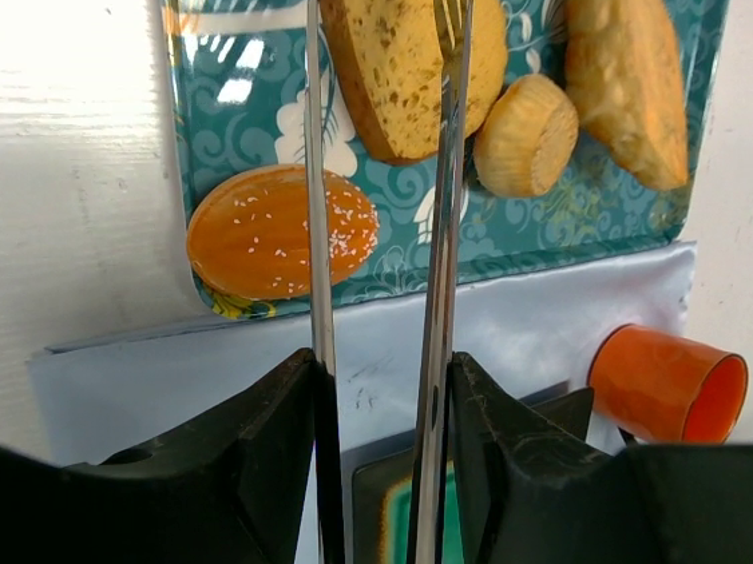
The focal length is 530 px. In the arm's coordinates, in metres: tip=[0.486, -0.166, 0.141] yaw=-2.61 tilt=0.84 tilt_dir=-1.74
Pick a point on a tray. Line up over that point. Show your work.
Tray: pixel (238, 151)
Where the gripper would land: (276, 300)
Gap right in the picture ≈ 0.000 m
Gap up in the picture ≈ 0.058 m
Picture right, in the arm's axes = (cos(yaw), sin(yaw)) = (cos(-2.61), sin(-2.61)) = (-0.862, -0.507)
Picture up, in the arm's axes = (-sin(yaw), cos(yaw)) = (0.507, -0.862)
Move = gap right · picture right + gap up · picture up = 0.000 · (-0.862, -0.507) + 0.058 · (0.507, -0.862) = (0.029, -0.050) m
Target = tip + move = (0.486, -0.166) + (0.029, -0.050) = (0.515, -0.216) m
Length of the move = √(0.029² + (-0.050)²) = 0.058 m
Lined up to begin with (within 0.02 m)? 0.058 ≥ 0.02, so no
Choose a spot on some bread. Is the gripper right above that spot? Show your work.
Bread: pixel (385, 70)
Where the gripper would land: (276, 300)
Gap right in the picture ≈ 0.057 m
Gap up in the picture ≈ 0.091 m
Picture right, in the arm's axes = (cos(yaw), sin(yaw)) = (cos(-2.61), sin(-2.61)) = (-0.862, -0.507)
Picture up, in the arm's axes = (-sin(yaw), cos(yaw)) = (0.507, -0.862)
Move = gap right · picture right + gap up · picture up = 0.057 · (-0.862, -0.507) + 0.091 · (0.507, -0.862) = (-0.003, -0.107) m
Target = tip + move = (0.486, -0.166) + (-0.003, -0.107) = (0.483, -0.273) m
Length of the move = √((-0.003)² + (-0.107)²) = 0.107 m
Lined up (within 0.02 m)? 0.107 ≥ 0.02, so no
